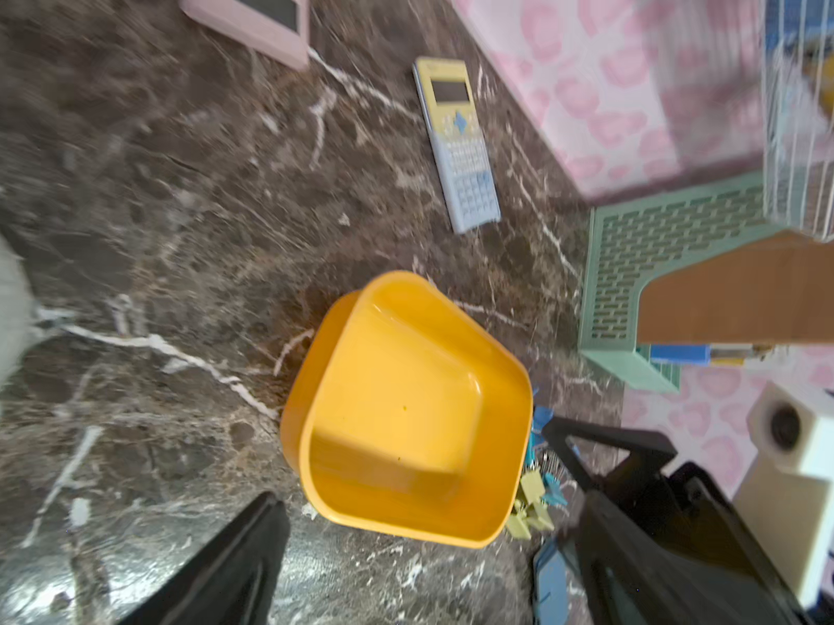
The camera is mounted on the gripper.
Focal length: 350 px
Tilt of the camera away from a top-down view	42°
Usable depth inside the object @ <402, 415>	6.6 cm
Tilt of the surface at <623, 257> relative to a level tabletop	86°
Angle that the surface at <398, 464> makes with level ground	1°
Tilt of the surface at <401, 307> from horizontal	79°
